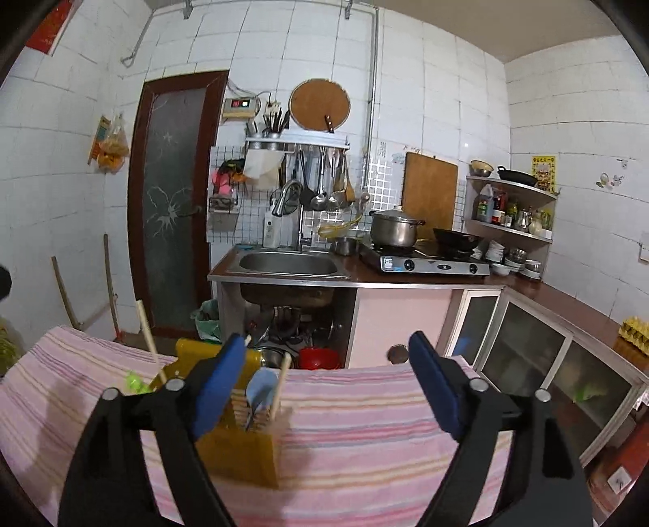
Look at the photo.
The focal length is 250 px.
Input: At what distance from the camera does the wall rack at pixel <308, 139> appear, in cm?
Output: Roughly 129 cm from the viewpoint.
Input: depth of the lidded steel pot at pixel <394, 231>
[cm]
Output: Depth: 117 cm.
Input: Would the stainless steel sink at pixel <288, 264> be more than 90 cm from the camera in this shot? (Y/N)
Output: Y.
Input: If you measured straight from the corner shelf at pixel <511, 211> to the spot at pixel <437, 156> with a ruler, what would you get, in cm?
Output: 69 cm
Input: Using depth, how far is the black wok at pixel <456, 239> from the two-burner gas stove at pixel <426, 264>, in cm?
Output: Straight line: 30 cm.
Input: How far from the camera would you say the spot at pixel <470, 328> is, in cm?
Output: I'd estimate 124 cm.
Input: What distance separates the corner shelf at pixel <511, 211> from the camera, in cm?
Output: 144 cm, roughly.
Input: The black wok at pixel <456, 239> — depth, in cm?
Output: It's about 124 cm away.
